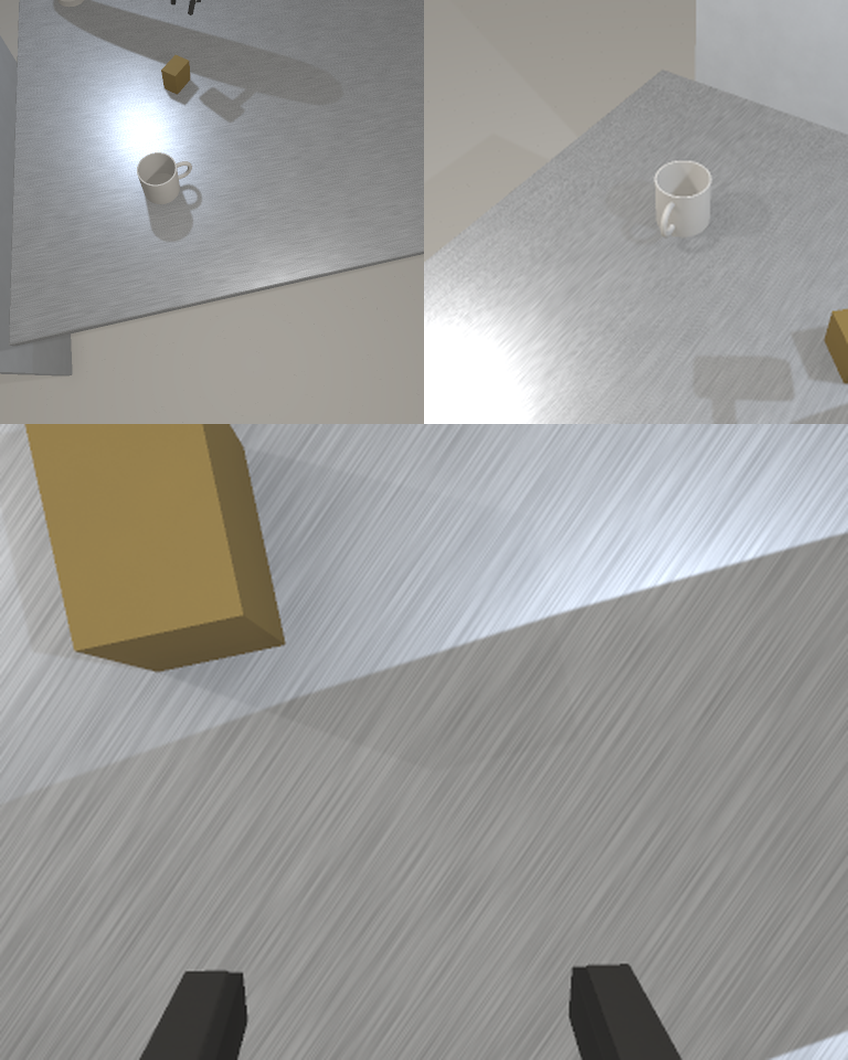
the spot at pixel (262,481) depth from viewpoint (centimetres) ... 26
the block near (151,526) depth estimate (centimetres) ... 20
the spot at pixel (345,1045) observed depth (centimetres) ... 26
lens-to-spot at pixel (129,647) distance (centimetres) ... 21
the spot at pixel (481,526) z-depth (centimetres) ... 26
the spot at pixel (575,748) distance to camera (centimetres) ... 27
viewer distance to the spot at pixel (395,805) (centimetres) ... 26
